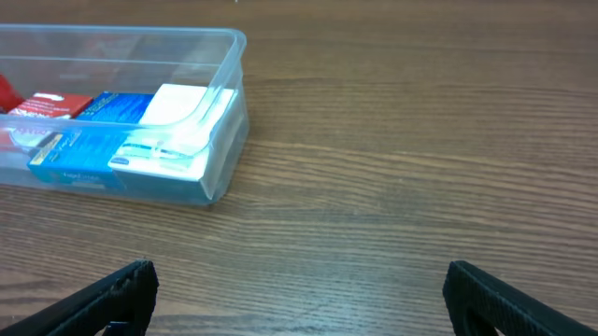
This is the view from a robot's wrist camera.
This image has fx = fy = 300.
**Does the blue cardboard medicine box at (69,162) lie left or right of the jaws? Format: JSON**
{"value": "left"}

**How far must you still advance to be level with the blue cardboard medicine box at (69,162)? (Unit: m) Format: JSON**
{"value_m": 0.156}

